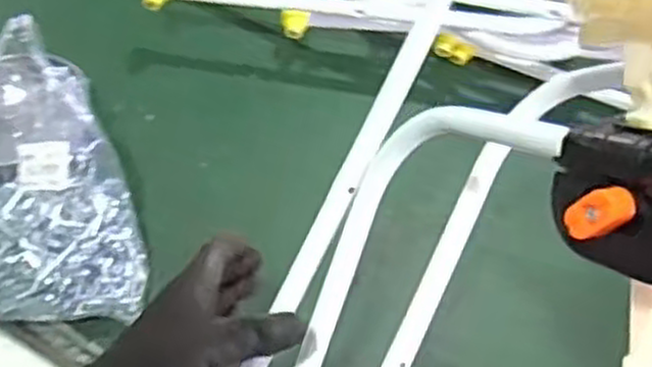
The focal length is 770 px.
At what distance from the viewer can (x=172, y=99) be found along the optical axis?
2.729ft

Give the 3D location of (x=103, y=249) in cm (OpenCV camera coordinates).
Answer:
(-18.9, 5.6, 64.7)

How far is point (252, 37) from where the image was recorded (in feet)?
2.898

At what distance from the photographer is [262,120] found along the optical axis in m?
0.825

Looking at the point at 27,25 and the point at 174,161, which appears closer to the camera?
the point at 27,25

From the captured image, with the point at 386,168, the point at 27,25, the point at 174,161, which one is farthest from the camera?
the point at 174,161

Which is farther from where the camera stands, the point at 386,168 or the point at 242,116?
the point at 242,116

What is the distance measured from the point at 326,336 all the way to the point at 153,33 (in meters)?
0.478

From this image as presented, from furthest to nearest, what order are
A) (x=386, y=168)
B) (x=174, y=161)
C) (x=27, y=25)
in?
(x=174, y=161)
(x=27, y=25)
(x=386, y=168)

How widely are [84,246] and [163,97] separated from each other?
0.803 ft

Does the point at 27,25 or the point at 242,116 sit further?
the point at 242,116

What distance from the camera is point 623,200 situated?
0.336 m

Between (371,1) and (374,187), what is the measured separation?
346 millimetres

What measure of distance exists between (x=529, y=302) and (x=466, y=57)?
28.6cm

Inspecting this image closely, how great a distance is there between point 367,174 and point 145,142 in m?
0.349

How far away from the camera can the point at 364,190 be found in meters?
0.525

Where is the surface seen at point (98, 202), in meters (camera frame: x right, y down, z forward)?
(-0.197, 0.017, 0.654)

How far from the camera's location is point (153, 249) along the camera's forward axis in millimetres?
709

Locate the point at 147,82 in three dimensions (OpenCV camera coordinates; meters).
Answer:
(-0.200, -0.113, 0.840)

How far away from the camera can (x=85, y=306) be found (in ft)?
2.104

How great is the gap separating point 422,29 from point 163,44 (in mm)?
436

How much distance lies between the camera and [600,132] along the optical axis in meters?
0.357

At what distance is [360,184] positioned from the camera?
0.525m
